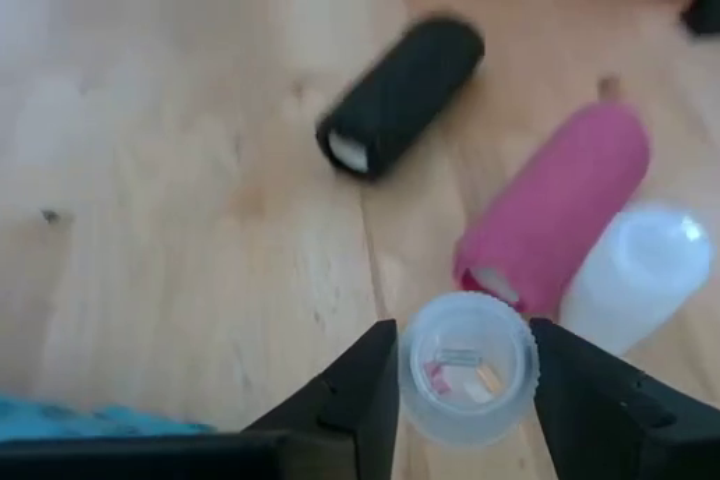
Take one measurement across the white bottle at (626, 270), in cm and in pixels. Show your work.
Actual size: about 3.1 cm
Edges: (593, 248), (680, 306)
Apparent size = sqrt((680 - 593)^2 + (306 - 248)^2) = 105 px
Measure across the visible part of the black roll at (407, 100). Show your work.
Actual size: about 3.9 cm
Edges: (373, 67), (430, 122)
Apparent size = sqrt((430 - 373)^2 + (122 - 67)^2) = 79 px
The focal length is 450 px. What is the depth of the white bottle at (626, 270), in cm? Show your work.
Distance from the camera = focal length * actual size / apparent size = 450 * 3.1 / 105 = 13.3 cm
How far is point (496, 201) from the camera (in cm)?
18.1
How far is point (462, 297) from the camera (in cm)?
9.9
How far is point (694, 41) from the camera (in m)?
0.274
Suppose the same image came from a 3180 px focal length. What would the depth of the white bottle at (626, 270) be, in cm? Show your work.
Distance from the camera = focal length * actual size / apparent size = 3180 * 3.1 / 105 = 93.9 cm
